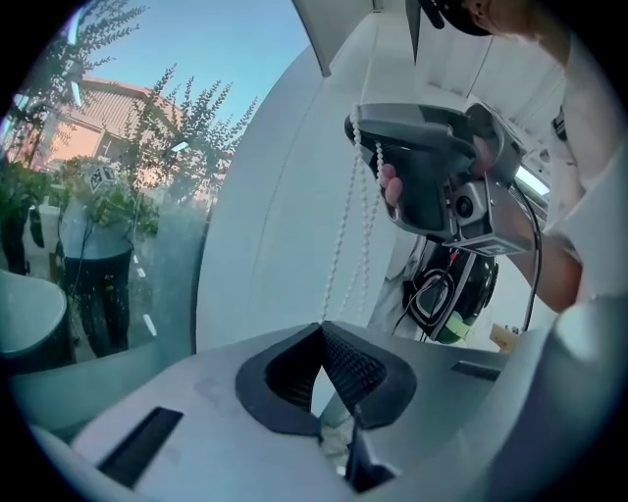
**If you measured from the camera, would the point at [327, 344] or the point at [380, 364] be closer?**
The point at [380, 364]

**I'd like the distance from the camera to the point at [270, 335]. Use m.**
0.081 meters

**Is it the point at [441, 217] or the point at [251, 347] that's closer to the camera?**
The point at [251, 347]

**Between the point at [422, 184] and the point at [380, 364], how far is it? Use m.**
0.129 meters

**Please report the distance between the lens and the point at [422, 184]. Use m.**
0.100 meters

**What's the range from the camera to the point at [419, 173]? Use m.**
0.097 meters

